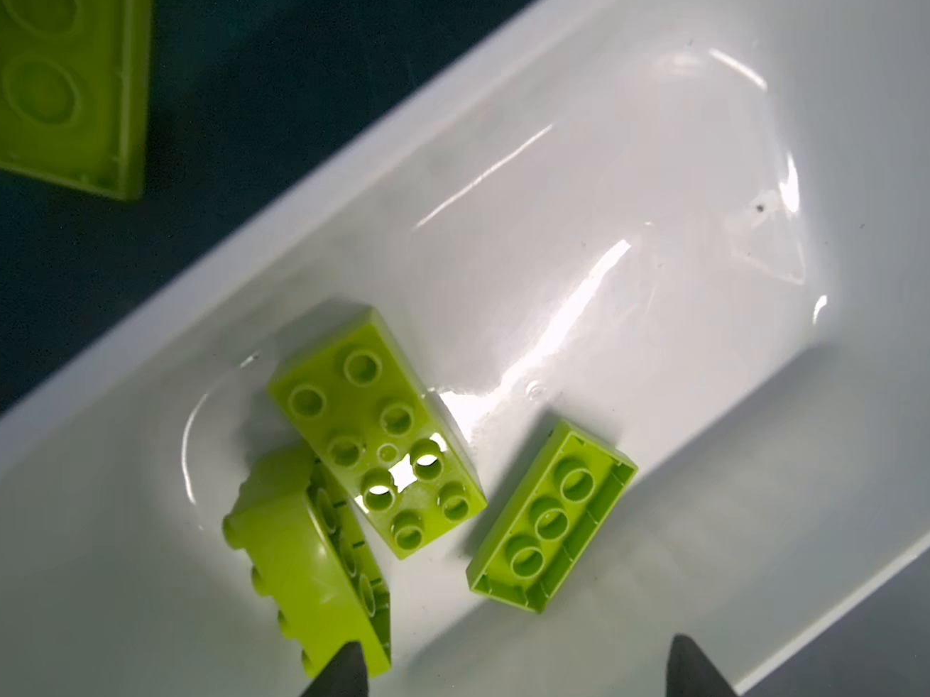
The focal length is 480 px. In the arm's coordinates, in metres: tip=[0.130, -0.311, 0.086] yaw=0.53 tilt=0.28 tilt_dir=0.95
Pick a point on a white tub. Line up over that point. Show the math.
White tub: pixel (911, 212)
Where the gripper would land: (465, 490)
Gap right in the picture ~ 0.122 m
Gap up in the picture ~ 0.074 m
Picture right, in the arm's axes = (cos(yaw), sin(yaw)) = (cos(0.53), sin(0.53)) = (0.863, 0.506)
Picture up, in the arm's axes = (-sin(yaw), cos(yaw)) = (-0.506, 0.863)
Move = gap right * picture right + gap up * picture up = 0.122 * (0.863, 0.506) + 0.074 * (-0.506, 0.863) = (0.068, 0.126) m
Goal = tip + move = (0.130, -0.311) + (0.068, 0.126) = (0.198, -0.185) m
Length of the move = sqrt(0.068**2 + 0.126**2) = 0.143 m
Lined up to begin with (within 0.02 m)? 0.143 >= 0.02, so no
